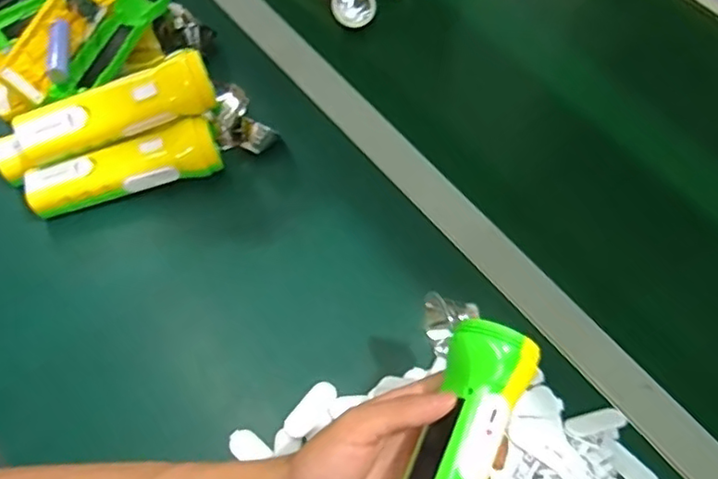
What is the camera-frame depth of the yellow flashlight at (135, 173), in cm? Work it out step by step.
Edges: (24, 194), (217, 142)
Physical size across the line of sight ≈ 17.5 cm
Size in pixels = √((217 - 24)² + (194 - 142)²) = 200 px
Focal length ≈ 610 px
Distance = focal length × physical size / size in pixels = 610 × 17.5 / 200 = 53.4 cm
